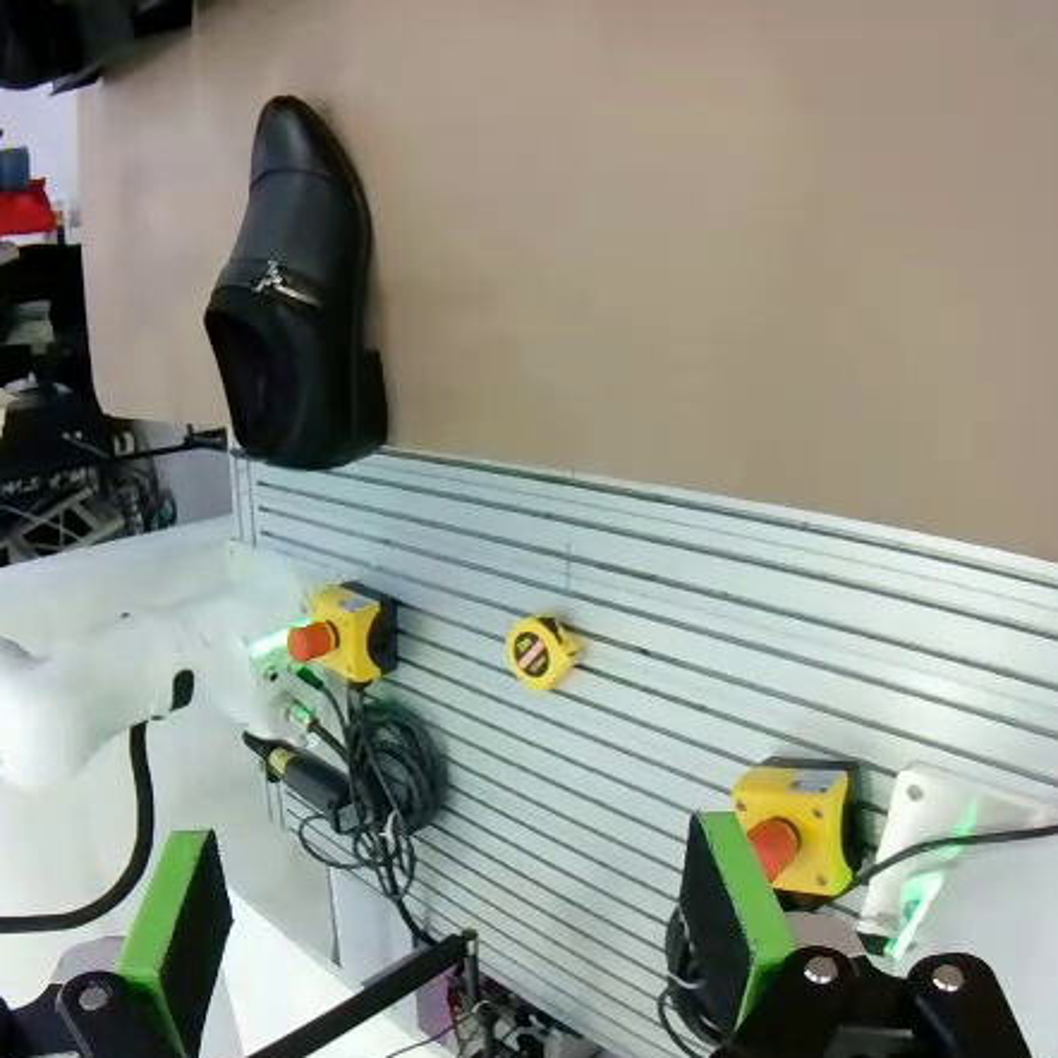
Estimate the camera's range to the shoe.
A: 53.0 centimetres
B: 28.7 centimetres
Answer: A
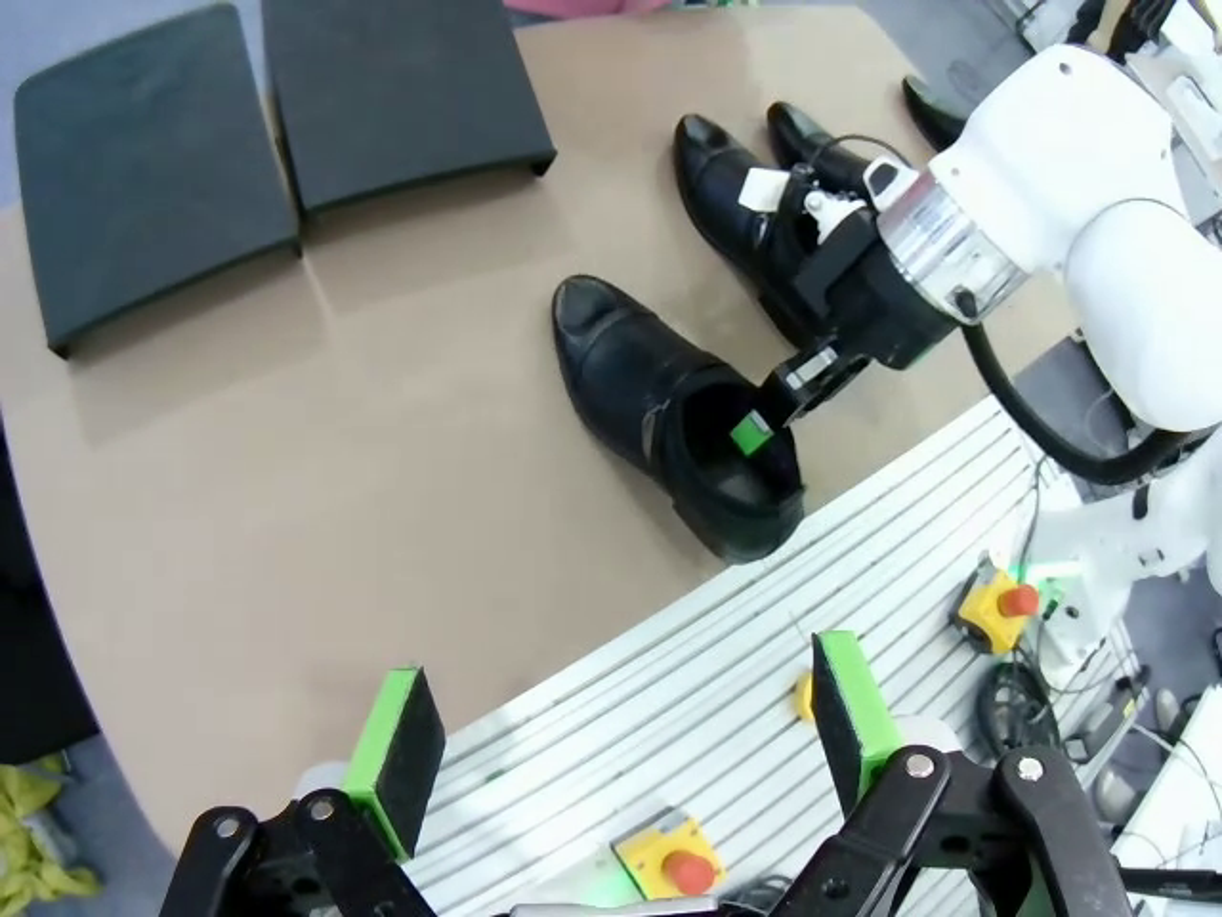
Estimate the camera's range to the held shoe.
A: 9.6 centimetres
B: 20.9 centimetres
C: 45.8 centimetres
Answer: C
